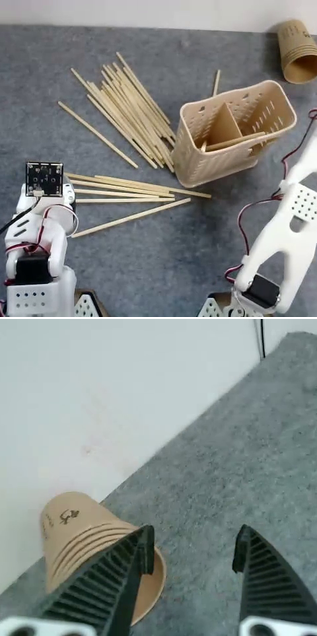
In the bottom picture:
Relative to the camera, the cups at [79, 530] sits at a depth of 8.2 in.
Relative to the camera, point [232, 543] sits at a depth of 8.9 in.
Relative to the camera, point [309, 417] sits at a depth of 10.4 in.
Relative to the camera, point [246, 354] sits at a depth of 13.7 in.
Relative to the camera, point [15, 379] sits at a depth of 9.4 in.
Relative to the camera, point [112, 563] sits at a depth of 4.0 in.
